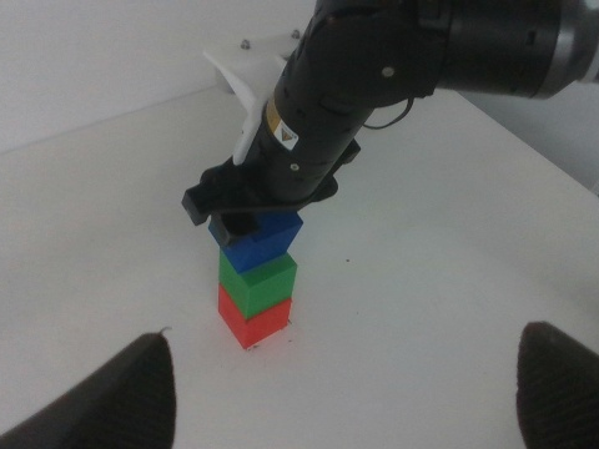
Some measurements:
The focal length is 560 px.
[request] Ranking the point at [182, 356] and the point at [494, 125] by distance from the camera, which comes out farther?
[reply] the point at [494, 125]
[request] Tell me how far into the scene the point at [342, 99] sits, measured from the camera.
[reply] approx. 28 cm
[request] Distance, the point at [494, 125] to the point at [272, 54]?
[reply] approx. 51 cm
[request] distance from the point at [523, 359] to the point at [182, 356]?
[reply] approx. 46 cm
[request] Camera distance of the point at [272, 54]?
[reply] approx. 37 cm
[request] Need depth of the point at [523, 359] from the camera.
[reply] approx. 11 cm
